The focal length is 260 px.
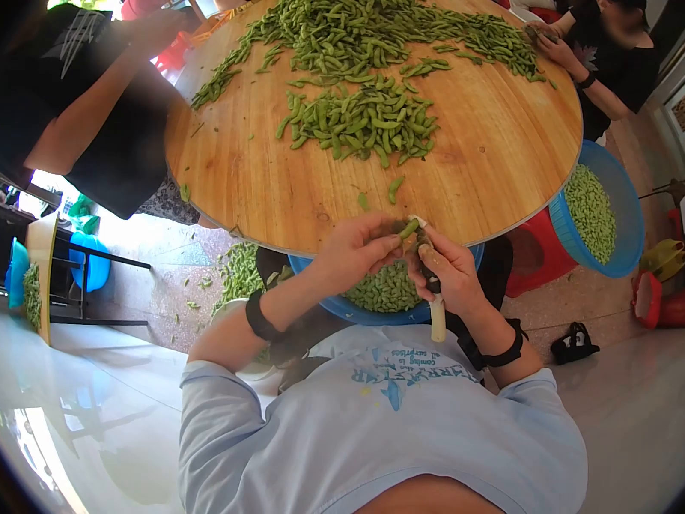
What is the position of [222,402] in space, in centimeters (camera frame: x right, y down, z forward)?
(-13.2, 15.7, 23.2)

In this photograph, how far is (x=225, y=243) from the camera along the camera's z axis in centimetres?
126.9

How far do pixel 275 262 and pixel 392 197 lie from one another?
32.1 centimetres

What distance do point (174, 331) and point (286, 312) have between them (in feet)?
4.459

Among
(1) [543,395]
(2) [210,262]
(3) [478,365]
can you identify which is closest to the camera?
(1) [543,395]

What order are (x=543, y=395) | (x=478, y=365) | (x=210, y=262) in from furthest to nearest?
(x=210, y=262), (x=478, y=365), (x=543, y=395)

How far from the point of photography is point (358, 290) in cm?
59.5

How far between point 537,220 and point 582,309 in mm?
774

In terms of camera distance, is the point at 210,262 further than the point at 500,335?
Yes

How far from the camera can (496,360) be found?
322 mm

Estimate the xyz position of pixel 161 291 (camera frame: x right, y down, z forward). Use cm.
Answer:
(-109.0, 21.5, 130.0)

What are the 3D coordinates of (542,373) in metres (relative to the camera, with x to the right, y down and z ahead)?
(0.281, 0.172, 0.268)

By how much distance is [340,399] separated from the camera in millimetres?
241

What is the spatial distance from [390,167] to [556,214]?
1.628 ft

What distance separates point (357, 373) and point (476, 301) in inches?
6.54

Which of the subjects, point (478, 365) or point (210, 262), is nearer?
point (478, 365)

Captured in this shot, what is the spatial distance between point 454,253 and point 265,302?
9.10 inches

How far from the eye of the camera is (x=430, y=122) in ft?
1.275

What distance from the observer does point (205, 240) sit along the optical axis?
50.77 inches

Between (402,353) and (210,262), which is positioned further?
(210,262)

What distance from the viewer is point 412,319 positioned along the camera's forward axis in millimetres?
460

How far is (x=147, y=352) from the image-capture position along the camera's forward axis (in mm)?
1239

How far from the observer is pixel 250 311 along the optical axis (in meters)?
0.299
